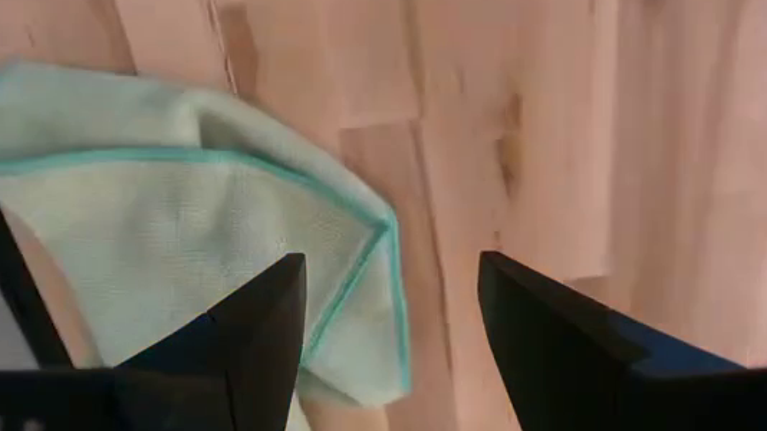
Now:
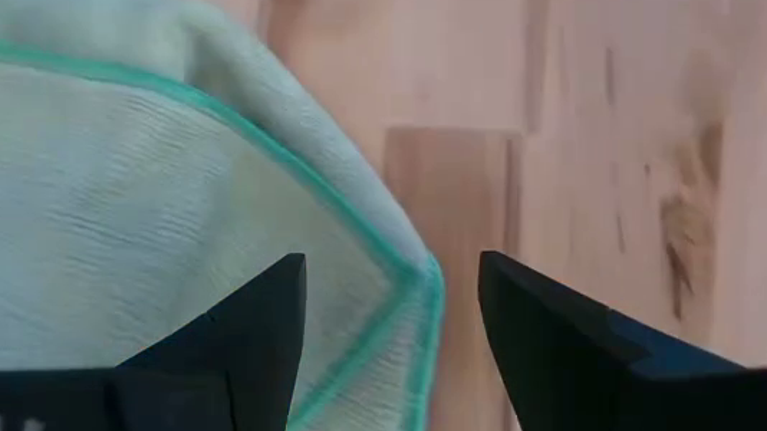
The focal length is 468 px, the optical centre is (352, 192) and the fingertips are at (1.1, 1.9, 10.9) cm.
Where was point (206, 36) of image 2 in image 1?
[210, 111]
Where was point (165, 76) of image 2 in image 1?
[190, 145]
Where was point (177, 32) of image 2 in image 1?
[192, 114]
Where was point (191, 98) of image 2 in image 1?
[219, 155]
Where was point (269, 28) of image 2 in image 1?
[238, 79]
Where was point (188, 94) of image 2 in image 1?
[216, 154]
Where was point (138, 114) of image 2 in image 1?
[188, 175]
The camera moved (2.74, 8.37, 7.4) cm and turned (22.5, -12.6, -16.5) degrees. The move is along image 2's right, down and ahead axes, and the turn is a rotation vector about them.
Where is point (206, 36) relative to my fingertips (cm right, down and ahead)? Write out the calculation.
In image 1: (210, 111)
Lens distortion: small
With the camera's turn undone = (210, 111) rotated by (-22.5, 12.6, 16.5) degrees = (318, 274)
Parallax in y = 274 − 36 = 238 px
Pixels from centre = 274 − 192 = 82 px
Depth = (focal length × move down − pixels from centre × move ahead) ÷ parallax = (468 × 8.37 − 82 × 7.4) ÷ 238 = (3917.16 − 606.8) ÷ 238 = 3310.36 ÷ 238 = 13.9 cm
Right of the camera = (x − centre x) × depth ÷ focal length = (206 − 352) × 13.9 ÷ 468 = -4.3 cm
Down from the camera = (y − centre y) × depth ÷ focal length = (36 − 192) × 13.9 ÷ 468 = -4.6 cm
Offset = (right, down, depth) − fingertips = (-4.3, -4.6, 13.9) − (1.1, 1.9, 10.9) = (-5.4, -6.5, 3.0) cm
Between the fingers? no
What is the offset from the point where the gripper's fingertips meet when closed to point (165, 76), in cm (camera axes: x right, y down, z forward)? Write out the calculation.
In image 1: (190, 145)
Lens distortion: small
With the camera's turn undone = (190, 145) rotated by (-22.5, 12.6, 16.5) degrees = (289, 300)
Parallax in y = 300 − 76 = 224 px
Pixels from centre = 300 − 192 = 108 px
Depth = (focal length × move down − pixels from centre × move ahead) ÷ parallax = (468 × 8.37 − 108 × 7.4) ÷ 224 = (3917.16 − 799.2) ÷ 224 = 3117.96 ÷ 224 = 13.9 cm
Right of the camera = (x − centre x) × depth ÷ focal length = (165 − 352) × 13.9 ÷ 468 = -5.6 cm
Down from the camera = (y − centre y) × depth ÷ focal length = (76 − 192) × 13.9 ÷ 468 = -3.4 cm
Offset = (right, down, depth) − fingertips = (-5.6, -3.4, 13.9) − (1.1, 1.9, 10.9) = (-6.7, -5.3, 3.0) cm
Between the fingers? no
